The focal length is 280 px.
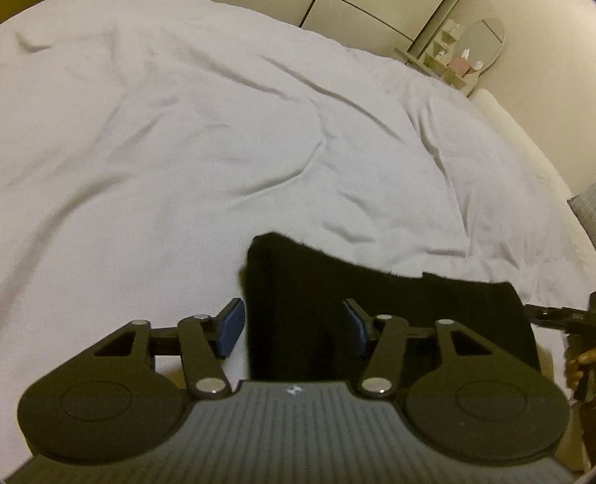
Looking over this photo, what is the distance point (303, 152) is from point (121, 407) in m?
0.38

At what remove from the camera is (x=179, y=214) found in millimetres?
229

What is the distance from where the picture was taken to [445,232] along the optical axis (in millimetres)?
447

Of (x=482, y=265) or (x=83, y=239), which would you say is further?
(x=482, y=265)

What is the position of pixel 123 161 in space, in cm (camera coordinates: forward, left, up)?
(22.9, 16.9, 7.7)

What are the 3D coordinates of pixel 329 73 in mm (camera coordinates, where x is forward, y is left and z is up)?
(610, -79, 414)

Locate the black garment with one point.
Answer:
(375, 308)

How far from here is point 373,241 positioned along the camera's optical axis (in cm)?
34.9

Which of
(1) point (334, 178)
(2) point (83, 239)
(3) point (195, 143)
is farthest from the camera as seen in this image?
(1) point (334, 178)

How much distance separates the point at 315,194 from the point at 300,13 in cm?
182.8

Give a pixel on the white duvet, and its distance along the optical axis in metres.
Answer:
(185, 145), 0.283 metres

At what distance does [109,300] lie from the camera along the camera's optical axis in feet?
0.52

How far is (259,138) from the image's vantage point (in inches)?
14.03

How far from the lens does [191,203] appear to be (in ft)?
0.80

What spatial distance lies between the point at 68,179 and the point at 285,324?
22.3cm

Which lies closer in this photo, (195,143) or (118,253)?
(118,253)

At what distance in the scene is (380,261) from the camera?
331mm

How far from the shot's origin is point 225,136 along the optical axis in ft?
1.06

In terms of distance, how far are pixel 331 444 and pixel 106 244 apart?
206 mm
